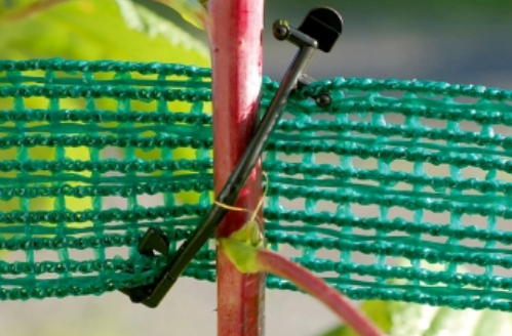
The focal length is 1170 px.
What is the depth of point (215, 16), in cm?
20.7
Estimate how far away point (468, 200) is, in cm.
22.8
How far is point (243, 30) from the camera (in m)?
0.21
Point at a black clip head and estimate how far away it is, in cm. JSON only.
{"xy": [322, 27], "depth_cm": 21.4}
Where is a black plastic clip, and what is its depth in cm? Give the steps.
Location: (293, 77)
Edge pixels: (146, 304), (332, 9)
Size in pixels = sqrt((332 - 146)**2 + (304 - 9)**2) = 349 px
Real size ~ 6.4 cm
Distance = focal length * real size / size in pixels = 1170 * 6.4 / 349 = 21.5 cm
